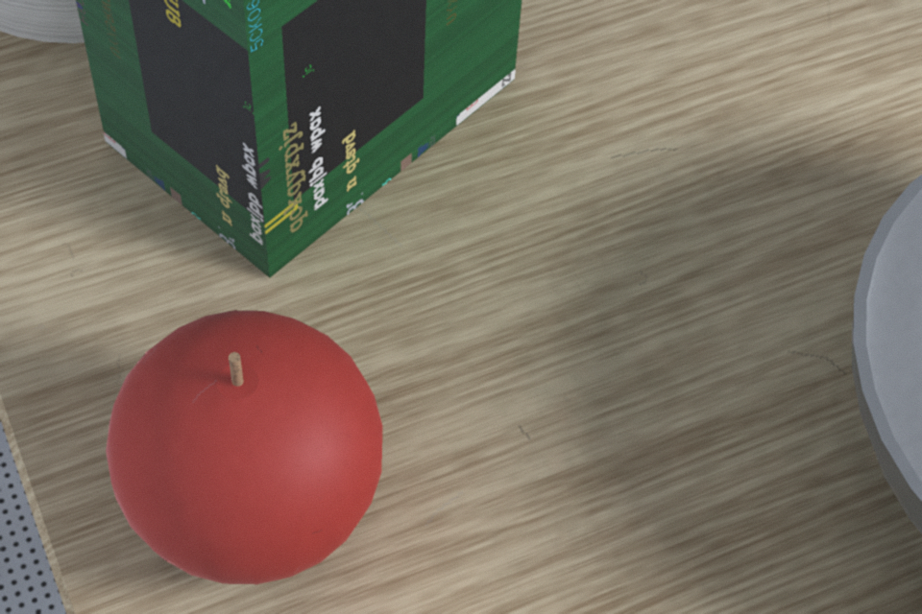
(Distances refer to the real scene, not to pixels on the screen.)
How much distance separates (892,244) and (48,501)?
0.218 metres

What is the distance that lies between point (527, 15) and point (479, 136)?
0.050 m

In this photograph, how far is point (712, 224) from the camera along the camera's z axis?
1.583 ft

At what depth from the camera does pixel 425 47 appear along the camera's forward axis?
0.454 m

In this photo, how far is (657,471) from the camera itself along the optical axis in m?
0.439

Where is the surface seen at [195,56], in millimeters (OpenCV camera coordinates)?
(-63, -60, 411)

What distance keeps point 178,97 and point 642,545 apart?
0.161 metres

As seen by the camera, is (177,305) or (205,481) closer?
(205,481)

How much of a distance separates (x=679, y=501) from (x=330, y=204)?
0.402 feet

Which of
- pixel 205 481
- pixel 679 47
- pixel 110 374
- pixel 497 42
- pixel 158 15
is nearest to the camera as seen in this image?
pixel 205 481

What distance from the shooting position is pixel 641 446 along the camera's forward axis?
44.2 centimetres

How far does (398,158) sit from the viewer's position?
0.481 metres

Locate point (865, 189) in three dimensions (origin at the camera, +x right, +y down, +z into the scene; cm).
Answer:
(11.5, -3.3, 49.1)

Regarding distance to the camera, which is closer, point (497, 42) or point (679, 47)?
point (497, 42)

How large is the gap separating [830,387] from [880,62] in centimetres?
11.7

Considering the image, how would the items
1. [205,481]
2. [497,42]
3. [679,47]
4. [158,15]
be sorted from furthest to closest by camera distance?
1. [679,47]
2. [497,42]
3. [158,15]
4. [205,481]

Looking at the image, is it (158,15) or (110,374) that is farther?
(110,374)

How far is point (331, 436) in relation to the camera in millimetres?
382

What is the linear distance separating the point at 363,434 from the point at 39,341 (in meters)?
0.110

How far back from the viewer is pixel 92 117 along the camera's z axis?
0.495 metres

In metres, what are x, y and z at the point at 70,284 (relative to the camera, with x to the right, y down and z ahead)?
(-0.105, -0.006, 0.463)

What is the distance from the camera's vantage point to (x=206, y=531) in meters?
0.378

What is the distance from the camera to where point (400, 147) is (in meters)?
0.477
